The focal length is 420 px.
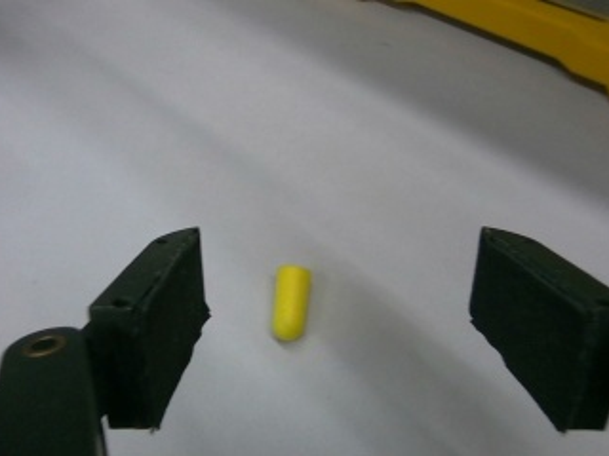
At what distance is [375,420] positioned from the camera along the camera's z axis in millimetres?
126

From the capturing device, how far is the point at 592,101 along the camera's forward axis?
0.183 m

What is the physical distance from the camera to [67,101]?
0.686ft

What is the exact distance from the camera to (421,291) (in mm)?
145

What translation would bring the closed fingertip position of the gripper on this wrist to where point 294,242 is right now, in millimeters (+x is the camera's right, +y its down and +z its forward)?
(-12, -1, 46)

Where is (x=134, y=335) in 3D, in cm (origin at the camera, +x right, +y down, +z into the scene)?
(-2.6, 1.7, 6.3)

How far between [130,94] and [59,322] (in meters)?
0.118

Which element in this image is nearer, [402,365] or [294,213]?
[402,365]

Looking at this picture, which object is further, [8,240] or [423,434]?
[8,240]

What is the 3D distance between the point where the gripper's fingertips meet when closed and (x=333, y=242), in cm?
4.5

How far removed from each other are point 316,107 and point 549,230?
0.110 m

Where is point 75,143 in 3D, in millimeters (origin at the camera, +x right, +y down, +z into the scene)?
(-108, -40, 194)

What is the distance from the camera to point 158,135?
0.192 m

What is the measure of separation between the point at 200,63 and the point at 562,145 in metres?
0.176

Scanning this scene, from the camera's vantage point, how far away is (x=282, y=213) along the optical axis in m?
0.166

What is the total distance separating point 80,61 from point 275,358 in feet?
0.644

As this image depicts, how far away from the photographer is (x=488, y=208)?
16.0 cm

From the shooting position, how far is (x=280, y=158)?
18.0 cm

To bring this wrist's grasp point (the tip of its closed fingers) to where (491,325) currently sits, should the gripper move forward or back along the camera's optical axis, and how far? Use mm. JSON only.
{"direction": "back", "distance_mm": 21}

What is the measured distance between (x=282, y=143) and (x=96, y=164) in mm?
85

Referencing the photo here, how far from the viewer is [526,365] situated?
81 millimetres

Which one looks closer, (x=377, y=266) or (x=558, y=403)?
(x=558, y=403)

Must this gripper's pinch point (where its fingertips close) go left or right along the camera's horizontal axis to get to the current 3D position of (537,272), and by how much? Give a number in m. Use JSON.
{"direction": "right", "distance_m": 0.035}

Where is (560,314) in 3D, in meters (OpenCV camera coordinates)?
(0.043, 0.015, 0.070)

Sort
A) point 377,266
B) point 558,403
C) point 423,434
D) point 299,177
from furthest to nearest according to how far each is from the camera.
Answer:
point 299,177, point 377,266, point 423,434, point 558,403

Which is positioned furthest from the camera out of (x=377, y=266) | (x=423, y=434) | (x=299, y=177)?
(x=299, y=177)

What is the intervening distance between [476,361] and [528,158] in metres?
0.089
